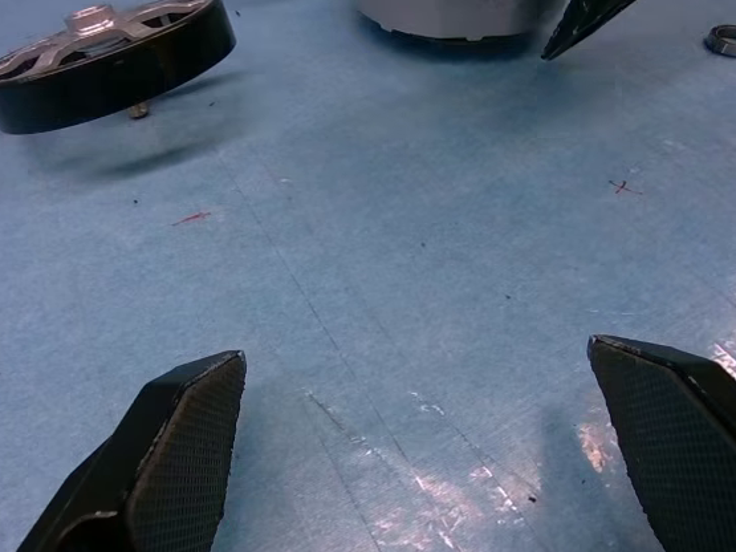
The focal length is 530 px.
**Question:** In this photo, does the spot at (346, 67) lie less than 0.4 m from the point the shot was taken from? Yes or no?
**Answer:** Yes

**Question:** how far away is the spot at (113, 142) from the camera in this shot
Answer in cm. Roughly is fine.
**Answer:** 18 cm

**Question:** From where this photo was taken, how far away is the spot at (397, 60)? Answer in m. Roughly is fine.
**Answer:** 0.21 m

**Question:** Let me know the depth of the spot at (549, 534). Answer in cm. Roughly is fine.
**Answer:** 9 cm

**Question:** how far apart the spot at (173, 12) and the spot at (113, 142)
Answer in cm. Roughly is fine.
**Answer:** 5 cm

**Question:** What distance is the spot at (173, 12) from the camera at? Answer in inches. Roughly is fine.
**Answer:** 7 in

